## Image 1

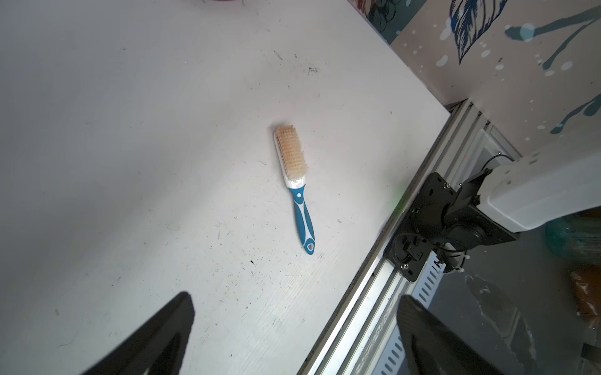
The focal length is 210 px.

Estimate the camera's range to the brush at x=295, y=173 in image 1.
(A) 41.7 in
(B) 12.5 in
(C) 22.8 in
B
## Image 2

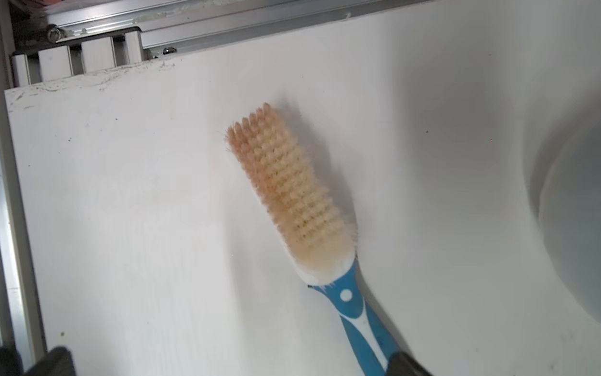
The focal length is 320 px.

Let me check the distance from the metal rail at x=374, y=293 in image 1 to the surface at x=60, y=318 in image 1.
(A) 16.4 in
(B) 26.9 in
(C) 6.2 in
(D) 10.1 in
A
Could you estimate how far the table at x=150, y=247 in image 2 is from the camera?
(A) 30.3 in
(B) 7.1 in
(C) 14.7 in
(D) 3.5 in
B
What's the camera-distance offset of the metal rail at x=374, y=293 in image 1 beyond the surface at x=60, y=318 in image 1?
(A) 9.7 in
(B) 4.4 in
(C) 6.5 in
B
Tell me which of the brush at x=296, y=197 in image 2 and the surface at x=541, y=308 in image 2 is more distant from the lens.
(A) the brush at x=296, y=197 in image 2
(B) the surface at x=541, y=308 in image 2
B
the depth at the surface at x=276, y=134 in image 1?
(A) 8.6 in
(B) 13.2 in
B
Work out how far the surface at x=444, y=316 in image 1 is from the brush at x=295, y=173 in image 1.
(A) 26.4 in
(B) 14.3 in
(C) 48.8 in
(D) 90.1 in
B
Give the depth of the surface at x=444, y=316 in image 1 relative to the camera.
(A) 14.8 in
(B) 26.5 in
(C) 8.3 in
A
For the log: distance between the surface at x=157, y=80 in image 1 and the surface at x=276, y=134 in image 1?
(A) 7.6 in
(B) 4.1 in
A
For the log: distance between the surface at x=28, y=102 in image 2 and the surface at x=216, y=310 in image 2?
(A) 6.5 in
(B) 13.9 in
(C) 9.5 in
A
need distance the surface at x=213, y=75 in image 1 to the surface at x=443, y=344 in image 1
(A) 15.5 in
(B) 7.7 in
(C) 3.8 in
A
